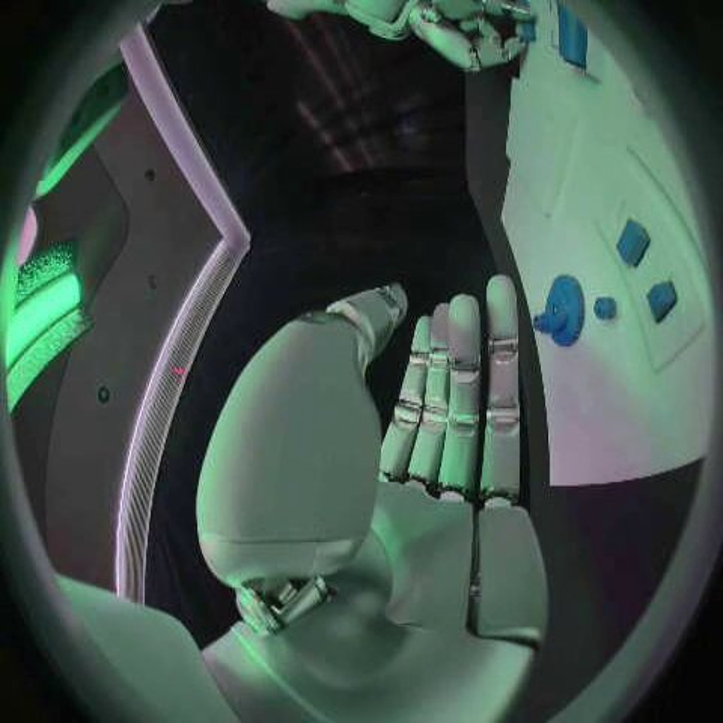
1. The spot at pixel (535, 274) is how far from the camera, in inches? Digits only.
8.5
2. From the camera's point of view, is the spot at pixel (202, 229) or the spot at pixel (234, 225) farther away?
spot at pixel (234, 225)
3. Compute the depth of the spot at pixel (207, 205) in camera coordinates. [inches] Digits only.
44.7
